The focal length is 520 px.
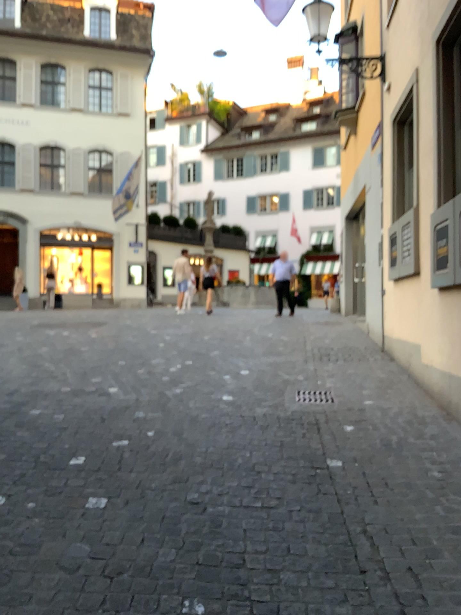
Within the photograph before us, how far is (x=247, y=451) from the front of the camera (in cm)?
356

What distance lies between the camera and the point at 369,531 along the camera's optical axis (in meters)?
2.59

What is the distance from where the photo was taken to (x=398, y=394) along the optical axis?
196 inches

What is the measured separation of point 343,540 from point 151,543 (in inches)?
36.2

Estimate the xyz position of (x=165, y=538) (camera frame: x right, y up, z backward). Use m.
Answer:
(-0.30, -1.12, -2.45)

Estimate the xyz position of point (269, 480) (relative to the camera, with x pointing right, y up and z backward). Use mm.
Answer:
(238, -1083, -3121)

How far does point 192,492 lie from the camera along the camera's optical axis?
9.57 feet

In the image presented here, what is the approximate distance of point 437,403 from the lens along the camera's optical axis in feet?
15.3

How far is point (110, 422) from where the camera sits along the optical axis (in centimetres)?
398

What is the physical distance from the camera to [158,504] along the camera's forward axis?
2764 millimetres

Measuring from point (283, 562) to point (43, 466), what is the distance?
5.42 feet

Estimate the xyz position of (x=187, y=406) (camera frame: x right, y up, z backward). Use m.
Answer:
(-0.37, -0.91, -4.48)

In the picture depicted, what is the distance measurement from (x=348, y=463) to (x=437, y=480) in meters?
0.55

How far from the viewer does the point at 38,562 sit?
7.36 ft

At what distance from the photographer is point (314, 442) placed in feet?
12.5
